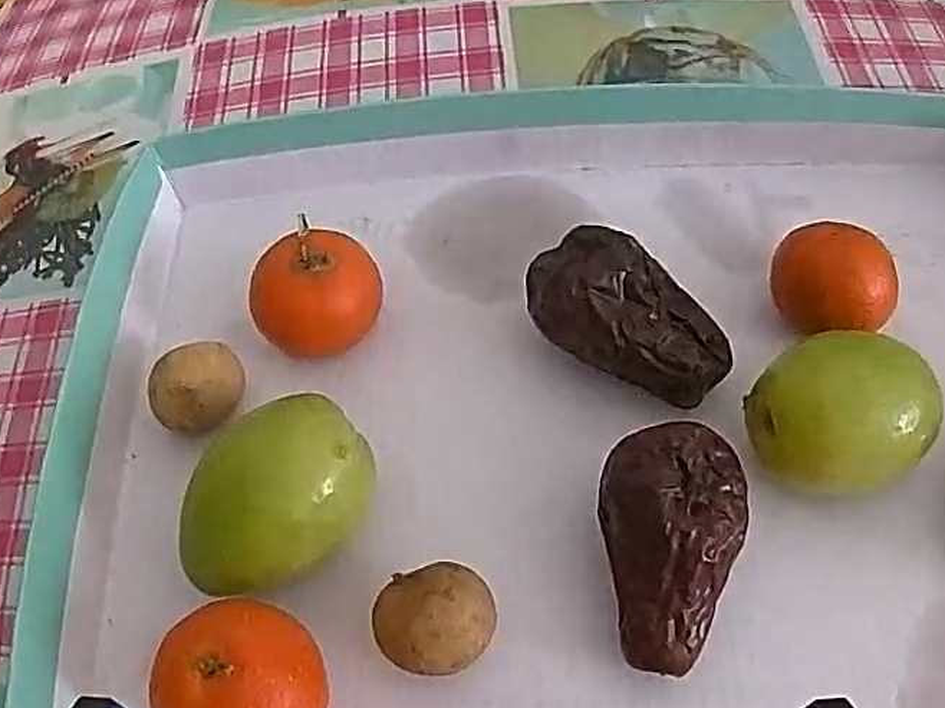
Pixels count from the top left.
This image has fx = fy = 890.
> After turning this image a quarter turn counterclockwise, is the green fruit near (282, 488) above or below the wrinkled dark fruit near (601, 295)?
below
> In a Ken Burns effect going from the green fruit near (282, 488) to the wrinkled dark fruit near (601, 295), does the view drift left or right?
right
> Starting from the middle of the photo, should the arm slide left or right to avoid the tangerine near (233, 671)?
right
